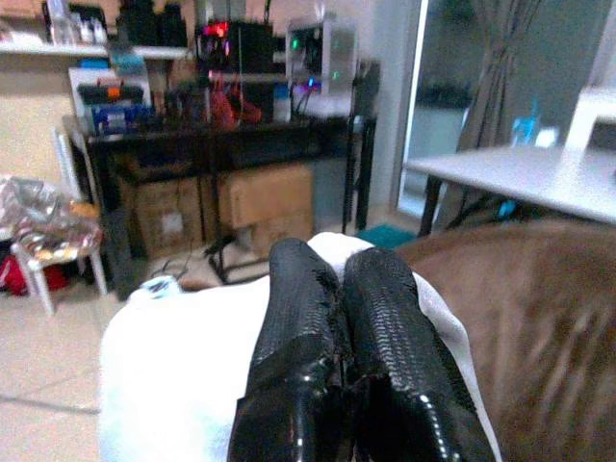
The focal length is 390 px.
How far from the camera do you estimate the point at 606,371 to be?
509 millimetres

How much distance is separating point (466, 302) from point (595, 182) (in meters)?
0.534

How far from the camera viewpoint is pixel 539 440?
1.833 ft

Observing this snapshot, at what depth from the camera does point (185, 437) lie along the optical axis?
87 millimetres

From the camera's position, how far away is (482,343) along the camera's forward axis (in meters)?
0.589

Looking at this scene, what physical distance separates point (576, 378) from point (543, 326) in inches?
2.93

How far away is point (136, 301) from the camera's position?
137 mm

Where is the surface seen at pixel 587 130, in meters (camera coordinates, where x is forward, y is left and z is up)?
(1.199, -0.869, 0.297)

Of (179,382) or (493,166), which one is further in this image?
(493,166)

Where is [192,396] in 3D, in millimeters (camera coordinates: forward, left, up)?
(92, 27, -40)

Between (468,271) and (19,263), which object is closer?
(468,271)

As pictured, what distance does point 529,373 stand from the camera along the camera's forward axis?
1.850 ft

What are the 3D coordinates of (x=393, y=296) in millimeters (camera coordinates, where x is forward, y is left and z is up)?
(70, -16, -13)

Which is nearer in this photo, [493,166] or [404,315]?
[404,315]

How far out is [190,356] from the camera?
3.90 inches

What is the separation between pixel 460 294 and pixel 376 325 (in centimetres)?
58.6

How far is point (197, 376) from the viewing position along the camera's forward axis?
0.094m

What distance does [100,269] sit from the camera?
159.4 centimetres

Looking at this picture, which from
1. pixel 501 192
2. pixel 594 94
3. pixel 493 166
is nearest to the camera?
pixel 501 192

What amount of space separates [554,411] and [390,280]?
0.624 metres

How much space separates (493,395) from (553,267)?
21.4 centimetres

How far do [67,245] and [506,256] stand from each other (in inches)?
58.32

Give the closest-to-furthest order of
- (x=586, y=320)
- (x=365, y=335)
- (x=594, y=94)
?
(x=365, y=335), (x=586, y=320), (x=594, y=94)
